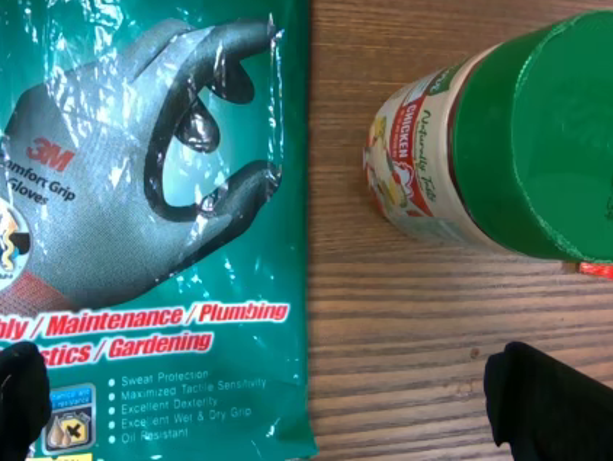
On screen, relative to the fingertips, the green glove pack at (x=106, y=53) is higher.
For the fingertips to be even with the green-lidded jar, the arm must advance 4 cm.
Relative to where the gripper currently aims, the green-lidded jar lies 7 cm right and 3 cm up.
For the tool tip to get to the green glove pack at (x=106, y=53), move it 5 cm left, 5 cm up and 9 cm forward.
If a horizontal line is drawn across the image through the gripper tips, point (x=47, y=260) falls above it.
